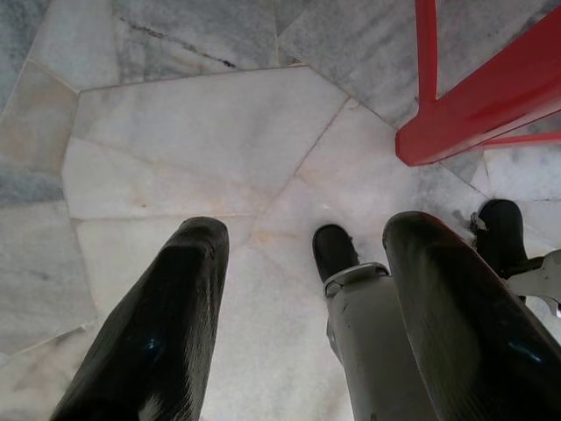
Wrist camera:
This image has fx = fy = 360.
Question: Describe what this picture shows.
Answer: Two dark gripper fingers point down over a pale, irregularly patterned stone floor, with a red frame at the top right and grey legs with black rubber-like feet below it.

Question: So how far away from us is the marble floor located at x=194, y=149 in this picture? (in centimeters) No need to be exact.
Answer: 64

Question: At what distance from the camera does the surface at x=503, y=104 appear? (in centimeters) No need to be exact.
Answer: 34

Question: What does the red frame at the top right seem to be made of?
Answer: Painted metal

Question: How far is the marble floor located at x=194, y=149 away from the surface at x=503, y=104? (in centimeters) No need to be exact.
Answer: 48

Question: Need to know if the surface at x=191, y=272 is further from the camera than the surface at x=87, y=57.
Answer: nope

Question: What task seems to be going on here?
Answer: Unclear; the gripper is open above the floor

